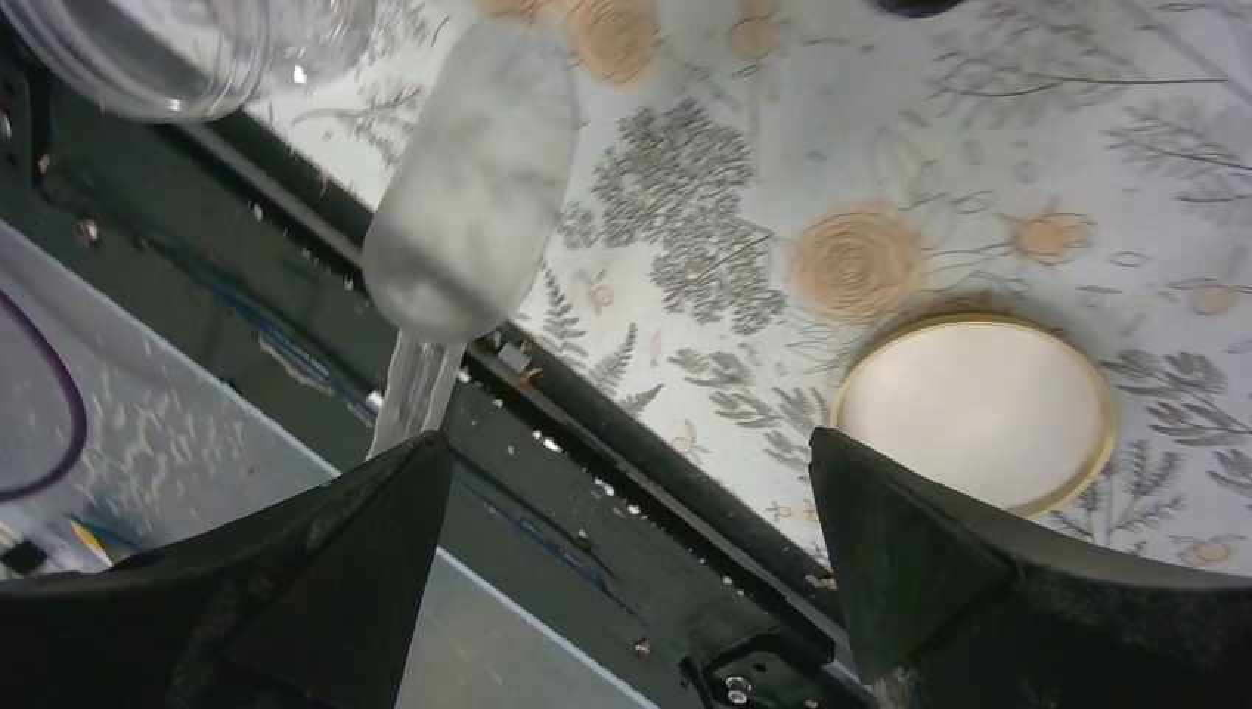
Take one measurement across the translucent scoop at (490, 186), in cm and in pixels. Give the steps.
Physical size ≈ 6.2 cm
Opposite edges: (406, 149), (555, 216)
Size in pixels = √((555 − 406)² + (216 − 149)²) = 163 px
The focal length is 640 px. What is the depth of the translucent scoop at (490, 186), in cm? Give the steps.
Depth = focal length × physical size ÷ size in pixels = 640 × 6.2 ÷ 163 = 24.3 cm
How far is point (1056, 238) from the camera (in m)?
0.185
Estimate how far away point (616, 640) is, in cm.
35.1
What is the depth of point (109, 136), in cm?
28.1
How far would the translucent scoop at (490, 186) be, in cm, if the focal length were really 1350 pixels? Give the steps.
Depth = focal length × physical size ÷ size in pixels = 1350 × 6.2 ÷ 163 = 51.3 cm
